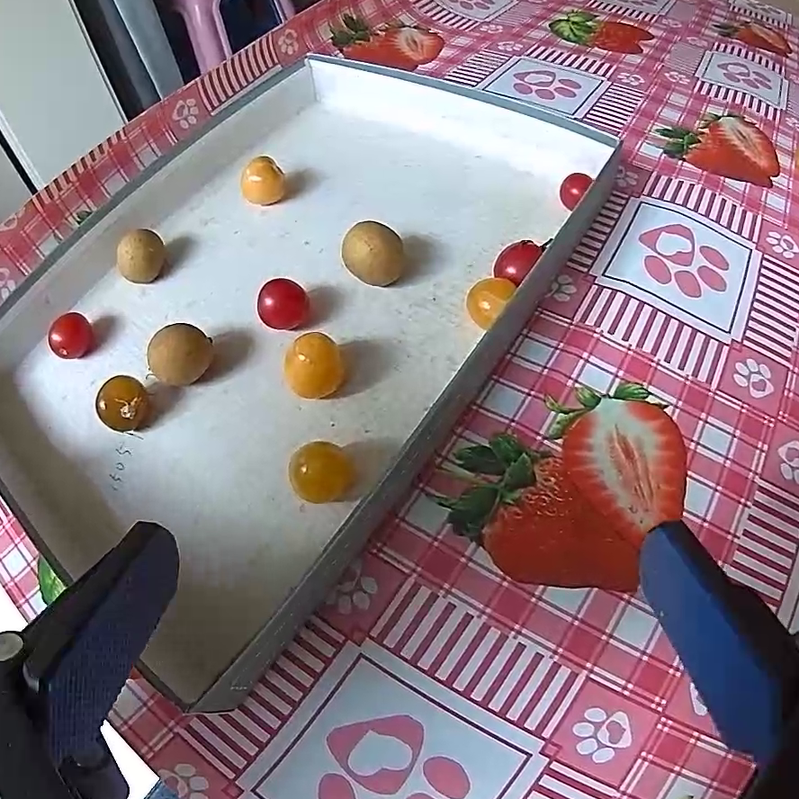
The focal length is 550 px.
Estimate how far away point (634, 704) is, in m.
0.142
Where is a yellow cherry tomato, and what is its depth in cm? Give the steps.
Location: (318, 471)
Edges: (288, 471), (354, 471)
Size in the image = 354 − 288 = 66 px
Actual size ≈ 2.2 cm
Depth = focal length × actual size ÷ size in the image = 550 × 2.2 ÷ 66 = 18.3 cm
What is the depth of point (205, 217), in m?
0.280
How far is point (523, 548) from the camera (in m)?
0.176
